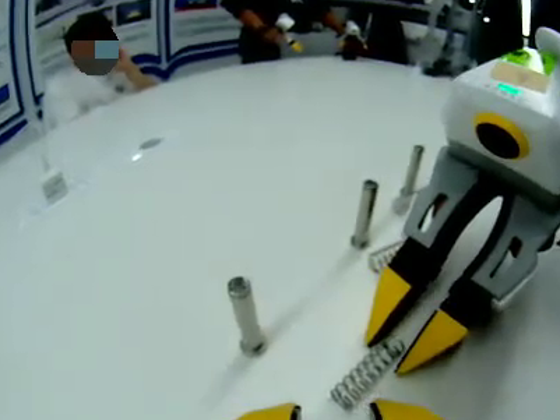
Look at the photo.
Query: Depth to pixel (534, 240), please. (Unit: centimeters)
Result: Roughly 11.0 cm
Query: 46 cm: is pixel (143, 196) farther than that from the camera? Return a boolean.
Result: False
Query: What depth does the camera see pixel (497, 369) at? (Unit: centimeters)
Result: Roughly 13.4 cm
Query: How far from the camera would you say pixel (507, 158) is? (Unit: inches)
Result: Roughly 4.1 in
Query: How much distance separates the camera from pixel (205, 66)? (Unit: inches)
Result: Roughly 86.8 in
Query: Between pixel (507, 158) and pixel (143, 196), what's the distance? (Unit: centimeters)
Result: Roughly 33.4 cm
